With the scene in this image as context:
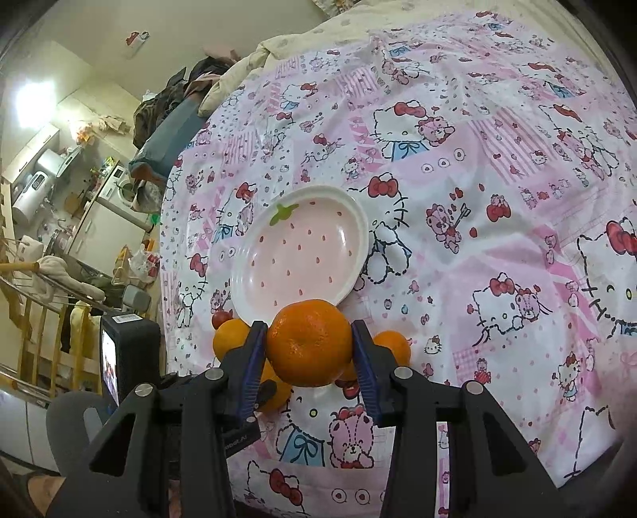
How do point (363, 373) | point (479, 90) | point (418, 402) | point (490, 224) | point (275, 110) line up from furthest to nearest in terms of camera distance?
point (275, 110)
point (479, 90)
point (490, 224)
point (363, 373)
point (418, 402)

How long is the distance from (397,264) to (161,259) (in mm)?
510

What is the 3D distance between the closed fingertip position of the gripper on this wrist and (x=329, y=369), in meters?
0.032

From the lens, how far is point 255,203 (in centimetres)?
39.7

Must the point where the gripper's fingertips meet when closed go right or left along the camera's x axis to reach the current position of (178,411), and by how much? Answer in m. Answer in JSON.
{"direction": "left", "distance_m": 0.043}

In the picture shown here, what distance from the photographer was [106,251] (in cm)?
184.4

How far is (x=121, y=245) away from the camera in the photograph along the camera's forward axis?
200.9 cm

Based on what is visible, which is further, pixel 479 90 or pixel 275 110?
pixel 275 110

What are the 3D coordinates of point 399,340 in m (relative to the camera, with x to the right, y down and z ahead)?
(0.071, 0.060, 0.179)

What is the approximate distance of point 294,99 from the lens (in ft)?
1.645

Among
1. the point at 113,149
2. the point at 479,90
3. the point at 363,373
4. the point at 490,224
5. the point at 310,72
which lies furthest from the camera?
the point at 113,149

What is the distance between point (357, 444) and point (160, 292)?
6.139 ft

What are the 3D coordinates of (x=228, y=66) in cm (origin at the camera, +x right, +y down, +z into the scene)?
(-43.2, -107.1, 94.5)

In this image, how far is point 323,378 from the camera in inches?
3.90

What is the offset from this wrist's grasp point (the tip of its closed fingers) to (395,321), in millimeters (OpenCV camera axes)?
(78, 14, 82)

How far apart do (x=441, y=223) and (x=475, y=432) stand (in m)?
0.216

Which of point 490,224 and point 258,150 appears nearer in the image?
point 490,224

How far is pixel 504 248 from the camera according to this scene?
0.575ft

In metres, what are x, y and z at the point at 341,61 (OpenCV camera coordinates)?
(0.087, -0.547, 0.487)

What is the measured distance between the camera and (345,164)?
0.328m

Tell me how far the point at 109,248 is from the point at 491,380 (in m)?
2.779

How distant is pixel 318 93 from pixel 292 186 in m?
0.273

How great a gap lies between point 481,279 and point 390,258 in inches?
3.71

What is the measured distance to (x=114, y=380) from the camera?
0.099 meters

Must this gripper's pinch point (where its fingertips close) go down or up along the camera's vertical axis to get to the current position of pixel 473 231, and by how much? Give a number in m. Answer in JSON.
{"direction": "up", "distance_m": 0.071}

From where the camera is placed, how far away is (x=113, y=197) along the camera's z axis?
1.976 metres

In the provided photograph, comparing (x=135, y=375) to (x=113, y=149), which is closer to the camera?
(x=135, y=375)
